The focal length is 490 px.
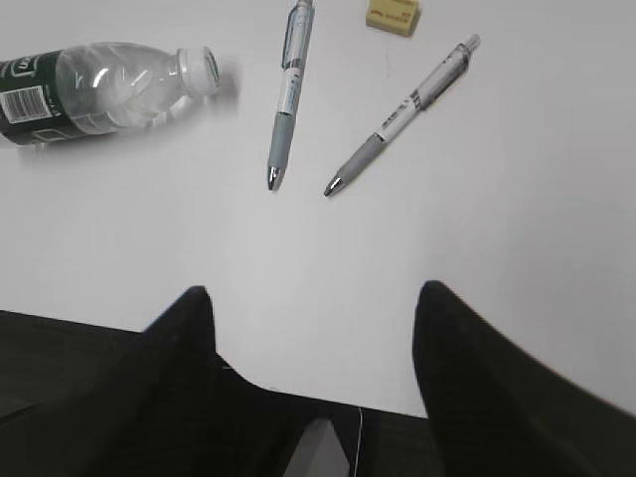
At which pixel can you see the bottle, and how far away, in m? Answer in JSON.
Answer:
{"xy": [110, 85], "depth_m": 0.320}

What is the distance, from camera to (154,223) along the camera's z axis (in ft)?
1.170

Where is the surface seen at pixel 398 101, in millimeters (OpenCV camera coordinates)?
(55, -81, 338)

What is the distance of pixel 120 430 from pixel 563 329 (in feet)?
1.007

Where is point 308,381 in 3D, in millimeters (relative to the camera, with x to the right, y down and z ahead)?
(-8, 109, 330)

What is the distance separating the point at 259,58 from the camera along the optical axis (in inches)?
13.96

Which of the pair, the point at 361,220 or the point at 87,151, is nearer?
the point at 361,220

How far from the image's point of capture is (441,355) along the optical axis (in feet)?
0.327

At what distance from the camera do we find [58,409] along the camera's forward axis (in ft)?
0.231

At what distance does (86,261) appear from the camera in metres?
0.361

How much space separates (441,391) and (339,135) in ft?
0.851

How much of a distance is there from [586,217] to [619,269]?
38 mm

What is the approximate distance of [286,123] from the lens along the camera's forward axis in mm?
340

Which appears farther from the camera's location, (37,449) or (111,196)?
(111,196)

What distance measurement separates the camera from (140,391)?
0.076 metres

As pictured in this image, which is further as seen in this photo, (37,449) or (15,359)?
(15,359)

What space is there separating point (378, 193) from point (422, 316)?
8.94 inches

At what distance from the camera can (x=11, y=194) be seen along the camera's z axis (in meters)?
0.375
